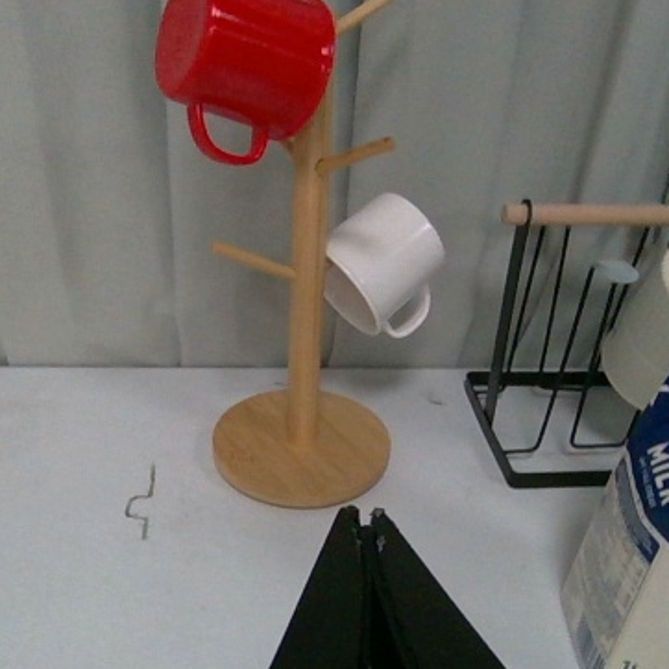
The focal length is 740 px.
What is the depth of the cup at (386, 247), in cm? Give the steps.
Real size ~ 9.0 cm
Opposite edges: (362, 330), (401, 197)
Size in pixels = sqrt((401 - 362)**2 + (330 - 197)**2) = 139 px
Depth = focal length * real size / size in pixels = 740 * 9.0 / 139 = 47.9 cm
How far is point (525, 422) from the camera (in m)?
0.564
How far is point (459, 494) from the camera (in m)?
0.498
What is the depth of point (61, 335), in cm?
59.9
